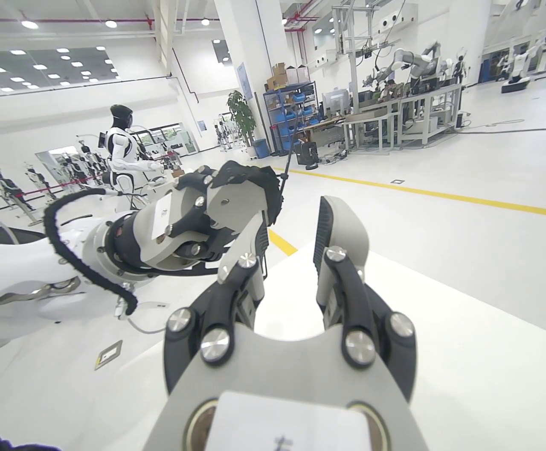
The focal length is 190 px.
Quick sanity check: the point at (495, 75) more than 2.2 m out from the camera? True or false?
true
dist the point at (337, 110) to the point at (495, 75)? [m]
Estimated: 4.5 m.
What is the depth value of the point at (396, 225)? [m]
Depth: 1.6 m.
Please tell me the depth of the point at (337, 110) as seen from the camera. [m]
Looks like 4.0 m.
